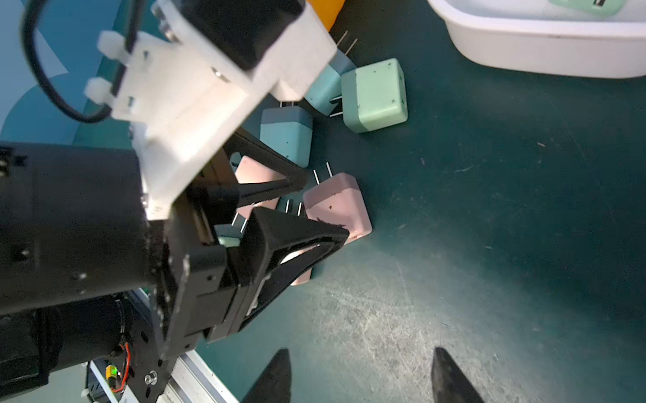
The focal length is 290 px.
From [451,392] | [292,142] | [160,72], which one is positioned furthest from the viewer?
[292,142]

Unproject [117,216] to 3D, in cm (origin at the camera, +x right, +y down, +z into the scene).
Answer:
(-7.1, 0.5, 11.0)

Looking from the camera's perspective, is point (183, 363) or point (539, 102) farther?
point (183, 363)

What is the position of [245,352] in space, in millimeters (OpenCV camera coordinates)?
(-70, 130, 273)

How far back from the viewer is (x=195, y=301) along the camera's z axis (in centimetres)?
11.6

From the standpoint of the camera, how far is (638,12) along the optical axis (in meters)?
0.16

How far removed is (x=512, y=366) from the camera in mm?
167

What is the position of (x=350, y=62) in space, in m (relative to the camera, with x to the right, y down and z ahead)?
(0.024, -0.105, 0.235)

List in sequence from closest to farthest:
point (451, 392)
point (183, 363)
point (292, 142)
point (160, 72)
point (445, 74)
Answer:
point (451, 392)
point (160, 72)
point (445, 74)
point (292, 142)
point (183, 363)

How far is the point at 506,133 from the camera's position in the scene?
18.7 cm

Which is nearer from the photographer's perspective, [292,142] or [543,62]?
[543,62]

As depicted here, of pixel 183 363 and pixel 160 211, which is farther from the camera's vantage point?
pixel 183 363

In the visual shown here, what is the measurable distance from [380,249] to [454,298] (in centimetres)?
6.2

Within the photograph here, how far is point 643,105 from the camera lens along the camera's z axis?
0.15m

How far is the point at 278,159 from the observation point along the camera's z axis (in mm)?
185

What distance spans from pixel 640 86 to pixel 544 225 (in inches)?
3.68

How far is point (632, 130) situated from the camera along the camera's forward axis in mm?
153

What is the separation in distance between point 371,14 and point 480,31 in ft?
0.45

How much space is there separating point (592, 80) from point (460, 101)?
7.9 cm

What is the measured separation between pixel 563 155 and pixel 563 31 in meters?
0.08

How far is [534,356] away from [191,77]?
22.3cm

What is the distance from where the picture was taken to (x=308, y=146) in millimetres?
261

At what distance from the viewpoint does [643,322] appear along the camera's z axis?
13.9cm
